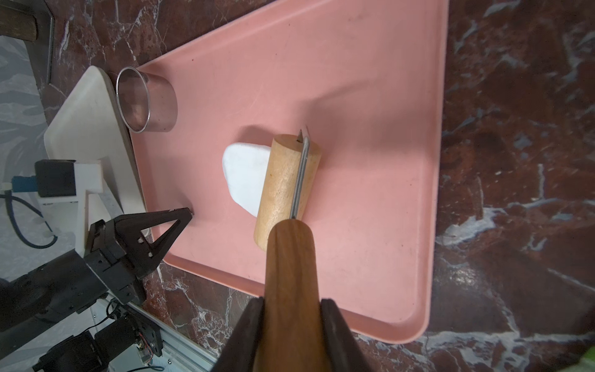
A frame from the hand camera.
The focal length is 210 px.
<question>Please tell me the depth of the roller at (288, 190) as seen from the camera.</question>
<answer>16.1 cm</answer>
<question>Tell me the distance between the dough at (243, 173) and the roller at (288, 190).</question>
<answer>7.6 cm</answer>
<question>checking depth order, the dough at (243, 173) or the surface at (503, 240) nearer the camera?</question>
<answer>the surface at (503, 240)</answer>
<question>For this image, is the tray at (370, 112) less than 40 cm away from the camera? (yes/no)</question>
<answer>yes</answer>
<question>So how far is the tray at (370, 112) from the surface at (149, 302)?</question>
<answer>52.9 cm</answer>
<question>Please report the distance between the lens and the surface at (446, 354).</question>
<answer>17.4 cm</answer>
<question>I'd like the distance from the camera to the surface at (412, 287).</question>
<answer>17.3 cm</answer>
